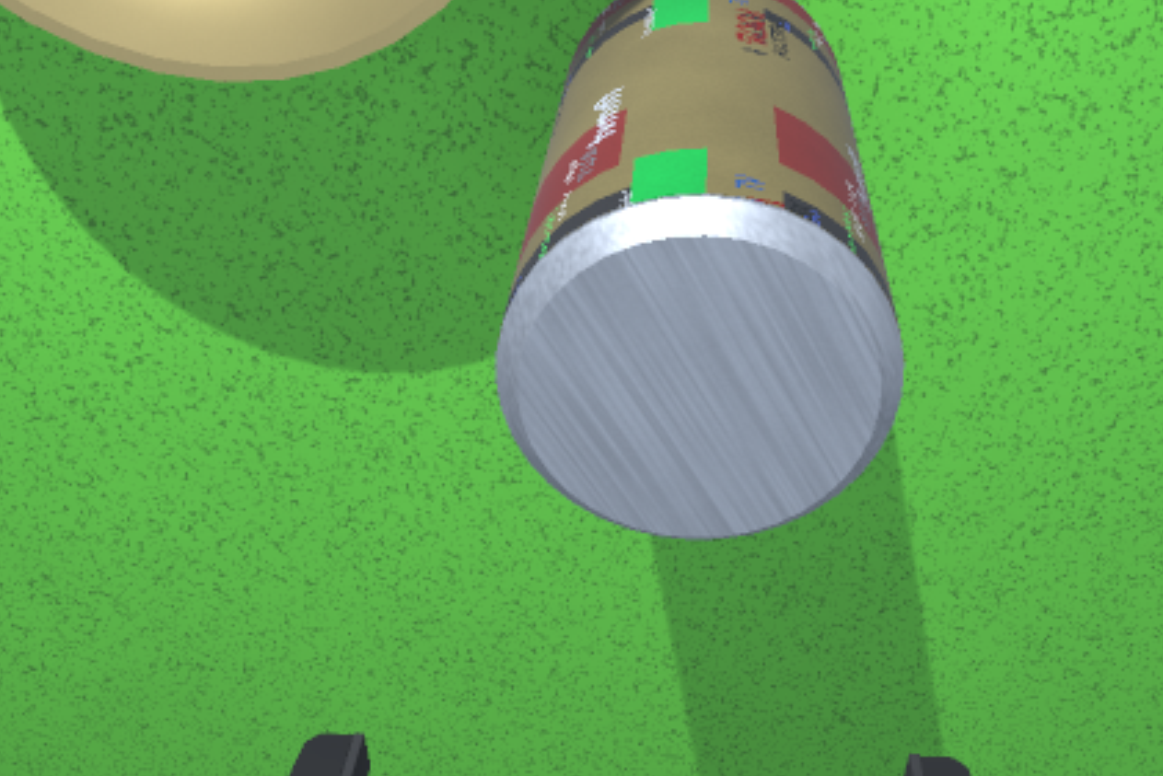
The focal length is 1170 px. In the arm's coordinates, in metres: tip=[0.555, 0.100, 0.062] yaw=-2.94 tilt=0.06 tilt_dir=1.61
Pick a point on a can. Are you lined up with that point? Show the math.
Can: at (700, 272)
Spot straight below the gripper: (661, 339)
Offset right in the image ≈ 0.006 m
Offset up in the image ≈ 0.012 m
Image right, in the arm's axes = (cos(yaw), sin(yaw)) = (cos(-2.94), sin(-2.94)) = (-0.980, -0.200)
Image up, in the arm's axes = (-sin(yaw), cos(yaw)) = (0.200, -0.980)
Move = offset right * image right + offset up * image up = 0.006 * (-0.980, -0.200) + 0.012 * (0.200, -0.980) = (-0.003, -0.013) m
Target = tip + move = (0.555, 0.100) + (-0.003, -0.013) = (0.552, 0.087) m
Length of the move = sqrt((-0.003)^2 + (-0.013)^2) = 0.013 m
Lined up (within 0.02 m)? 0.013 < 0.02, so yes
